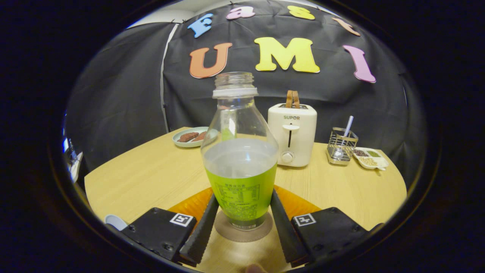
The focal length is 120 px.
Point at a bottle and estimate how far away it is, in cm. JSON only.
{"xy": [240, 144], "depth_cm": 8.4}
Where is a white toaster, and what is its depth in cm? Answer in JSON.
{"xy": [292, 121], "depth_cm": 26.2}
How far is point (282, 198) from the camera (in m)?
0.109
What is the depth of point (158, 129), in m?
0.800
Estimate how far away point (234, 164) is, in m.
0.082
